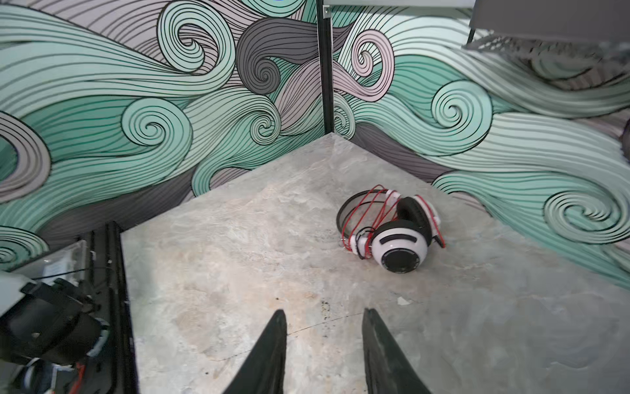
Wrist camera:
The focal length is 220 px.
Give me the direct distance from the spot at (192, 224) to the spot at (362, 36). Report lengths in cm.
66.7 cm
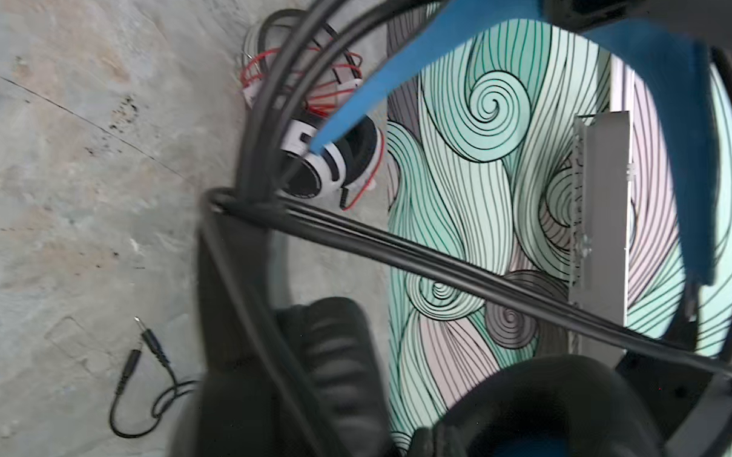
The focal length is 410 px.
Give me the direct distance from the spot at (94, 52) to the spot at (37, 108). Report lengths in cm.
6.1 cm
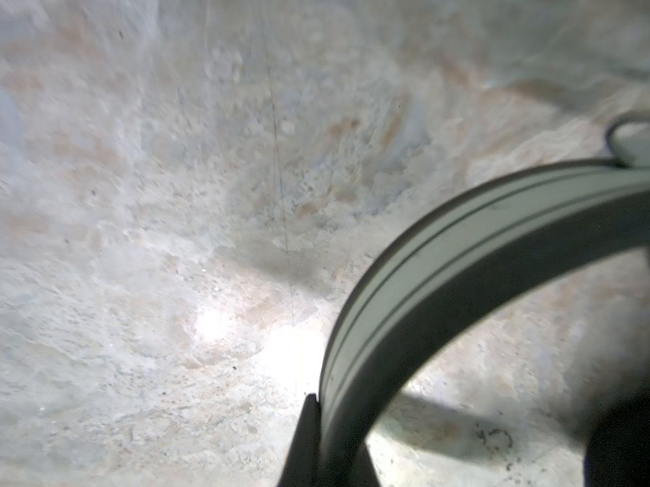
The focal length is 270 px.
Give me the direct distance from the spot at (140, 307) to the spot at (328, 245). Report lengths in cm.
9.3 cm
